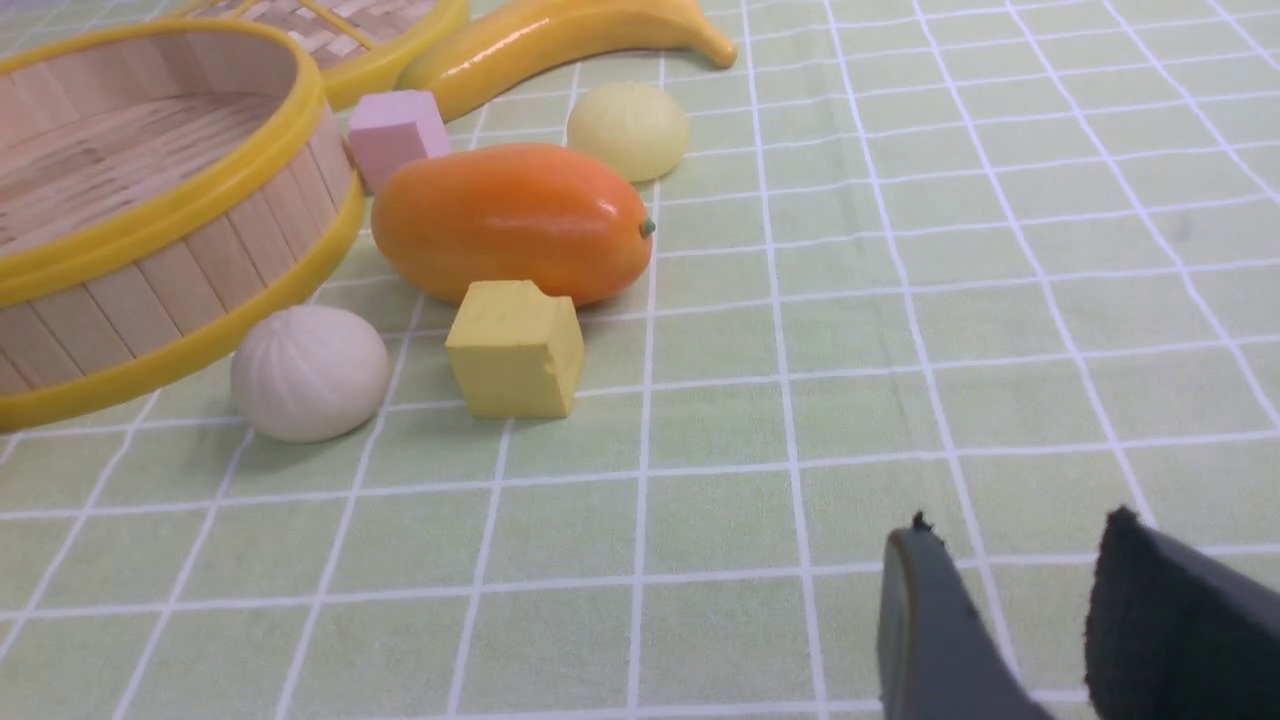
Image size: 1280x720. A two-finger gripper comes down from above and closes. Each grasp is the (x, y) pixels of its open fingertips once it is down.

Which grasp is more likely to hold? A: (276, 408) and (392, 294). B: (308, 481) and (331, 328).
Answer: B

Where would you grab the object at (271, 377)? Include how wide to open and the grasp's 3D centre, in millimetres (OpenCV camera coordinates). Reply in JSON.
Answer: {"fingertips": [[227, 437], [417, 357]], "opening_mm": 69, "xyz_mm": [-119, 7, 324]}

